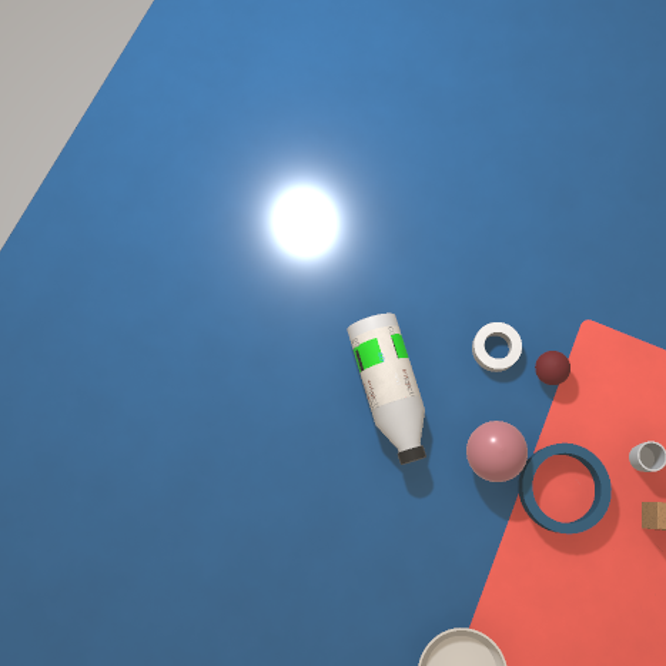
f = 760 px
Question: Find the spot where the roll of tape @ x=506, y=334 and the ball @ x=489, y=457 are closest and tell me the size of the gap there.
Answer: About 6 centimeters.

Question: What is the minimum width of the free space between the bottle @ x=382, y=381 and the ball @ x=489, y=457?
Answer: About 4 centimeters.

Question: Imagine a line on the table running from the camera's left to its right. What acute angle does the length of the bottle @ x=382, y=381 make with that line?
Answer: About 74 degrees.

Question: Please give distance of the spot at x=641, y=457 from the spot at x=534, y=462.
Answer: About 13 centimeters.

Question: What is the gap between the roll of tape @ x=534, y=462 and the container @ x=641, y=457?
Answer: About 3 centimeters.

